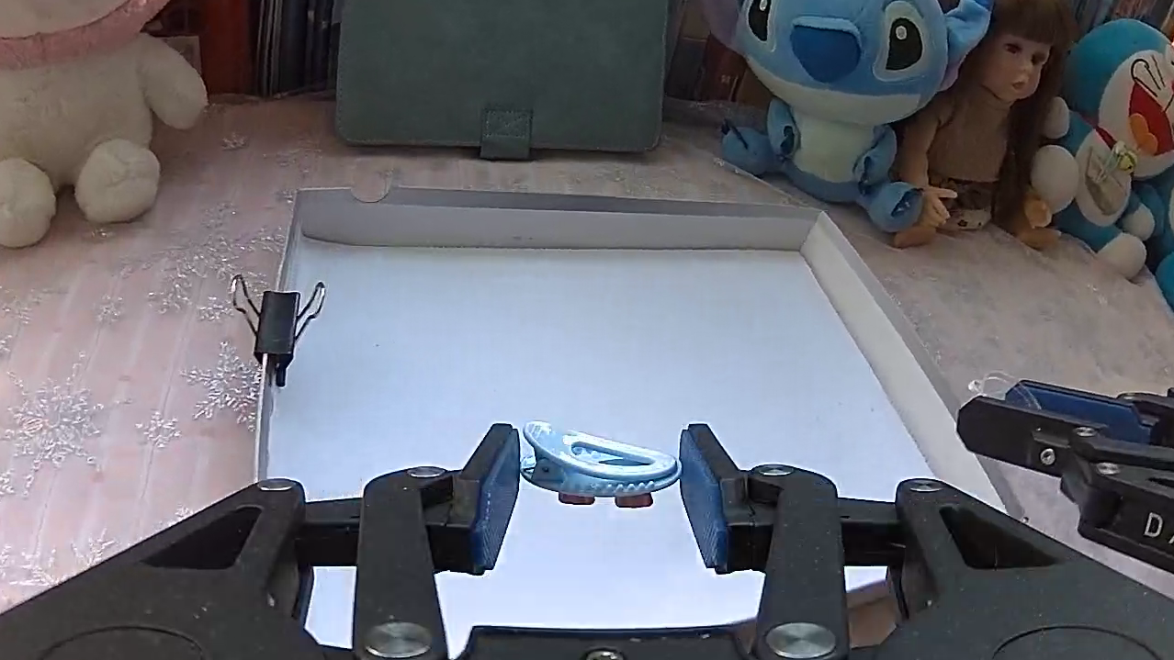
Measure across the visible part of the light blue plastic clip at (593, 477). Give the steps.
Real span ≈ 1.6 cm
Edge pixels: (587, 504), (604, 438)
Apparent span = √((604 - 587)² + (504 - 438)²) = 68 px
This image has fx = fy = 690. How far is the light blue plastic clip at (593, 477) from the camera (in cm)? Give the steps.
Depth = focal length × real span / apparent span = 690 × 1.6 / 68 = 16.2 cm
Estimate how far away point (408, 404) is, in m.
0.267
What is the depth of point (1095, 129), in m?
0.513
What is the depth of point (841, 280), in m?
0.382
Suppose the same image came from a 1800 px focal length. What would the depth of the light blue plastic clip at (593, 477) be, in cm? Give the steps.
Depth = focal length × real span / apparent span = 1800 × 1.6 / 68 = 42.4 cm
